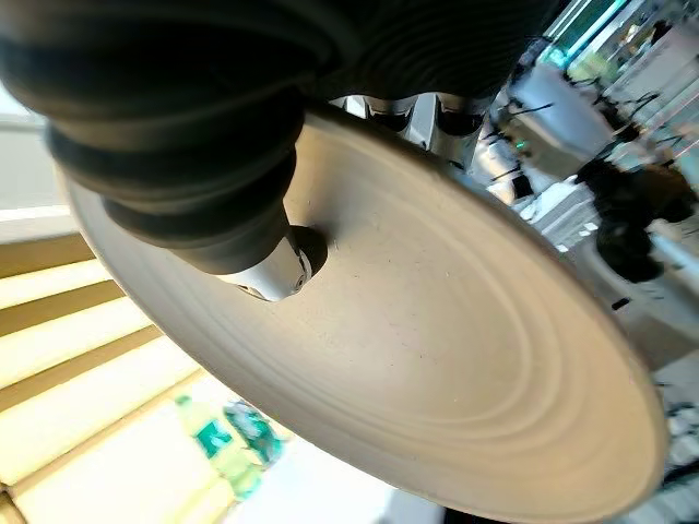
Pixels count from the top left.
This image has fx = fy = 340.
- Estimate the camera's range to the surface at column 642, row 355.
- roughly 3.4 inches
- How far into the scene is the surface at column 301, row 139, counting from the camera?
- roughly 3.4 inches
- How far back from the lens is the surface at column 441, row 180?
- roughly 3.0 inches
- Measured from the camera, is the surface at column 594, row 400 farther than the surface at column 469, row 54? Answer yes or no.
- yes
